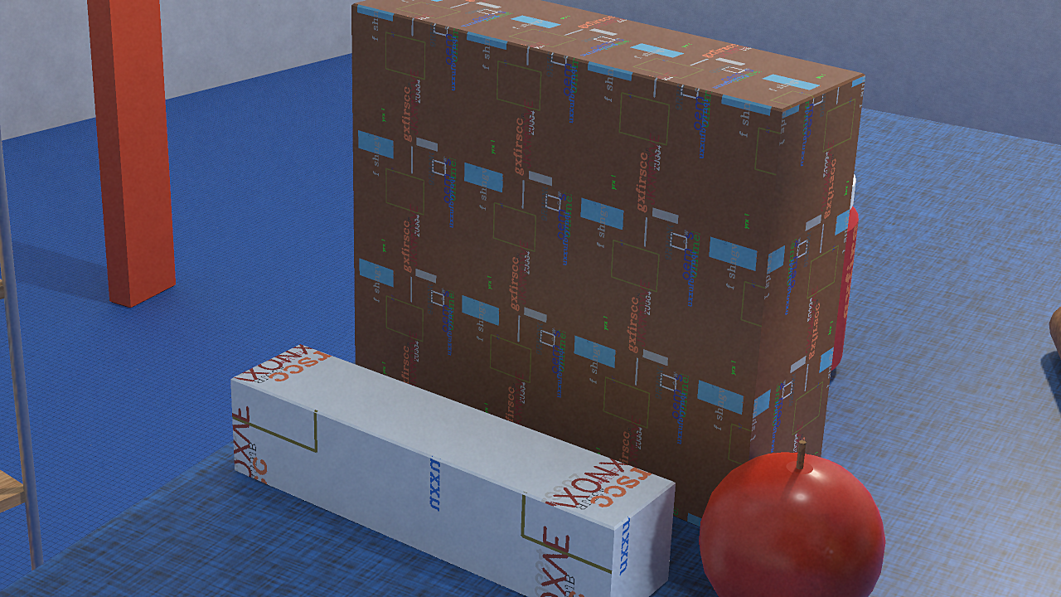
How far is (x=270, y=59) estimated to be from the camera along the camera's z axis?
434.4 centimetres

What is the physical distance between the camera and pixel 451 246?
0.71 m

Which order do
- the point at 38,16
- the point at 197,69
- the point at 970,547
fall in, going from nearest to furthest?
the point at 970,547 → the point at 38,16 → the point at 197,69

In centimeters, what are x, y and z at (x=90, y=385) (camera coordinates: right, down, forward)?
(-71.2, 14.0, 276.3)

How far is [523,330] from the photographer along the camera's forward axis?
69.7cm

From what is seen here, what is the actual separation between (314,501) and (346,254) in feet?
8.65

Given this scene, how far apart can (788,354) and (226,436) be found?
206.2 centimetres

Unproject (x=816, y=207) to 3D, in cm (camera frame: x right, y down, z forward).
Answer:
(10.6, -3.4, 63.2)

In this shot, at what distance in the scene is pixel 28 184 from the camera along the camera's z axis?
3580 millimetres

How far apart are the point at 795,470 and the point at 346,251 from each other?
275.2cm

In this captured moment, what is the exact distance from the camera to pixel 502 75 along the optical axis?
66.3cm

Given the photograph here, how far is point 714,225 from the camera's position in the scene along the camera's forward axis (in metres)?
0.62

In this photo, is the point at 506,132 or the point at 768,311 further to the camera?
the point at 506,132

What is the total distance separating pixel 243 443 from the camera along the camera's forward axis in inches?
27.17

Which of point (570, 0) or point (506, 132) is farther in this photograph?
point (570, 0)

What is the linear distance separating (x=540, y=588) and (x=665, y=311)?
0.12 m

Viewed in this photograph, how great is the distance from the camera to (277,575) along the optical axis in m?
0.63

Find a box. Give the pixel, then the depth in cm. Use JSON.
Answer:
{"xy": [452, 479], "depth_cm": 62.6}
